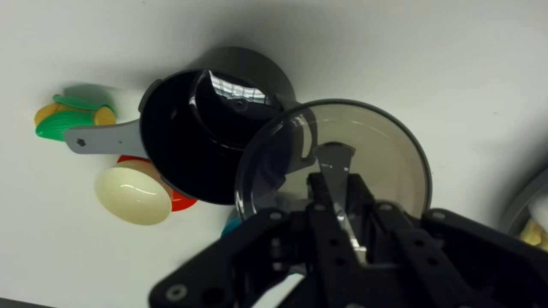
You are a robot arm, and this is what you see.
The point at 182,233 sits 42.0 centimetres from the camera.
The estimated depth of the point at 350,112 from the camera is 17.5 centimetres.
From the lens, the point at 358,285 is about 7.8 centimetres away.
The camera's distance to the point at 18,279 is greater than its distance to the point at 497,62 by 25.8 centimetres.
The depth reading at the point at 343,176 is 17.6 centimetres.
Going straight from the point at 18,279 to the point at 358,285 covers 65.3 centimetres.
